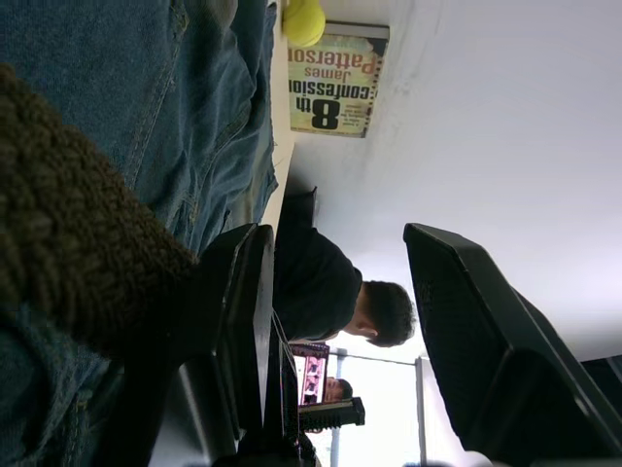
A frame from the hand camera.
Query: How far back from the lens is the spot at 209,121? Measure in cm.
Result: 26.8 cm
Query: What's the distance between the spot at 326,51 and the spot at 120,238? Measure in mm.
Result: 653 mm
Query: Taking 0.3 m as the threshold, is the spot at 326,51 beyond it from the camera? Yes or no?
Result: yes
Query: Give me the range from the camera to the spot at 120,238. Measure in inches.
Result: 2.7 in
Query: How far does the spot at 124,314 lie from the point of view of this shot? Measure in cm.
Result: 6.6 cm
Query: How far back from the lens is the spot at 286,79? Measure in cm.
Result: 66.8 cm
